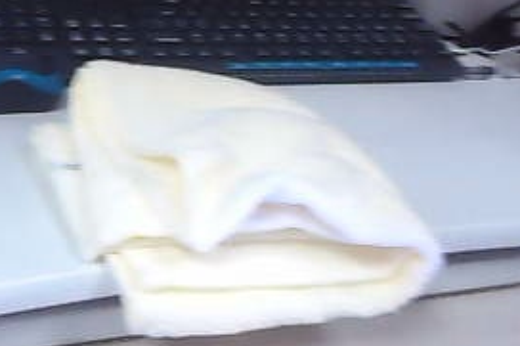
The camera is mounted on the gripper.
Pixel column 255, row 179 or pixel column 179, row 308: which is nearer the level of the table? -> pixel column 179, row 308
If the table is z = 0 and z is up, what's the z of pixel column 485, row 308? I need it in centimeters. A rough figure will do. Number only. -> 0
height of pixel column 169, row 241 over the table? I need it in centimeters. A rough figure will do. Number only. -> 7
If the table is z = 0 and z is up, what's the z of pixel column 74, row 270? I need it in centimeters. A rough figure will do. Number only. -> 6
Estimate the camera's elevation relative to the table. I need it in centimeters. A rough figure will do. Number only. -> 27
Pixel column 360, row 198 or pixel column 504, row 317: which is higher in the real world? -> pixel column 360, row 198
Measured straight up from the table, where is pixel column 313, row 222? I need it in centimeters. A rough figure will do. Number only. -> 8
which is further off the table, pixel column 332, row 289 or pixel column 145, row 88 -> pixel column 145, row 88
